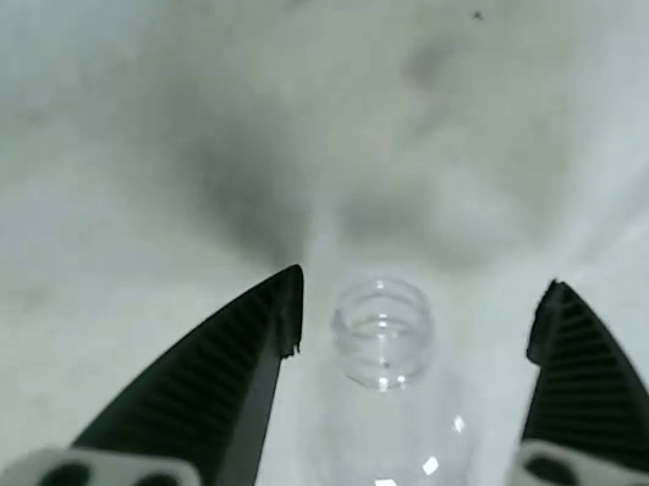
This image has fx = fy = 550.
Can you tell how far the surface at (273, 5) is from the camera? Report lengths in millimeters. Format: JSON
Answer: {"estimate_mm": 108}
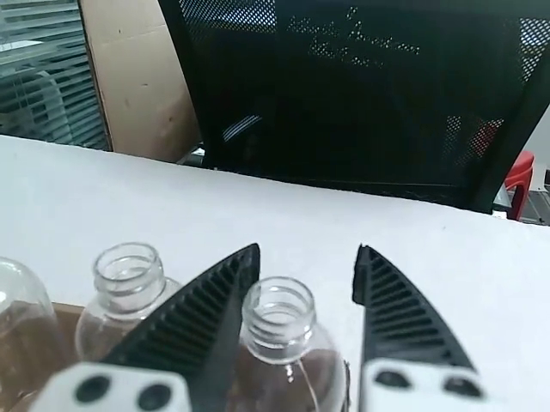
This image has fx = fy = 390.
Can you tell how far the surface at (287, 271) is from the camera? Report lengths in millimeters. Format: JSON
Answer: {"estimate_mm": 292}
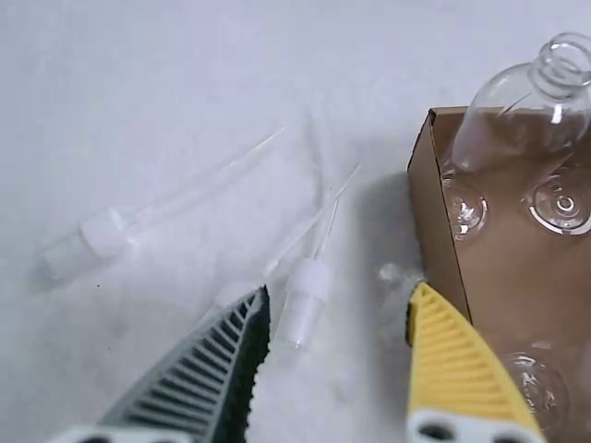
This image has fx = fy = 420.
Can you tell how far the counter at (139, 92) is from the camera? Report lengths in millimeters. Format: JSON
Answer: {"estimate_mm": 267}
